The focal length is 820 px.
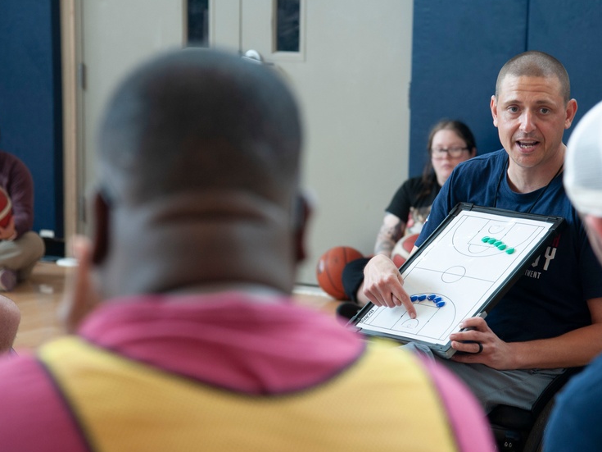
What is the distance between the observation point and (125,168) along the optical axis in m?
0.70

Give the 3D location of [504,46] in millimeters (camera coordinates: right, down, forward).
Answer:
(1165, -1025, 4679)

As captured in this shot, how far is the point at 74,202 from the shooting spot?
599cm

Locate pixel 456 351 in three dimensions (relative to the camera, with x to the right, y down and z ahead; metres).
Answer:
(0.41, 0.33, 2.16)

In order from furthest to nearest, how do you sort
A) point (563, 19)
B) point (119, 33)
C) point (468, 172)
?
point (119, 33), point (563, 19), point (468, 172)

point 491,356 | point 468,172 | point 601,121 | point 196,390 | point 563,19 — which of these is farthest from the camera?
point 563,19

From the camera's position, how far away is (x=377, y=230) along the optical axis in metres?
5.26

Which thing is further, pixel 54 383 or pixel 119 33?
pixel 119 33

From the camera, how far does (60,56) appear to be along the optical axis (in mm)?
5937

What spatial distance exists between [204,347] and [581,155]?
0.70 m

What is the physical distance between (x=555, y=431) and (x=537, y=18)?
3908 mm

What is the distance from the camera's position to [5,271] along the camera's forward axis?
528 centimetres

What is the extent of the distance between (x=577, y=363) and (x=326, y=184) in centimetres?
333

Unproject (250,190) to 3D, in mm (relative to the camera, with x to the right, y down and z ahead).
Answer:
(-43, -30, 694)

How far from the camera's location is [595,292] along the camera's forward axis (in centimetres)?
215

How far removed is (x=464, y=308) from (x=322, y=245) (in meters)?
3.31

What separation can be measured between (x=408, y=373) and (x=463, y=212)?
169 centimetres

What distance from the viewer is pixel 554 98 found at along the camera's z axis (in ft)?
7.63

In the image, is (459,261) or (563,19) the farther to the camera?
(563,19)

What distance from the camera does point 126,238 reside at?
695mm

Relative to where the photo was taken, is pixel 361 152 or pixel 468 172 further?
pixel 361 152

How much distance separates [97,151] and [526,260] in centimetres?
157

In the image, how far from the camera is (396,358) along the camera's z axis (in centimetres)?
77
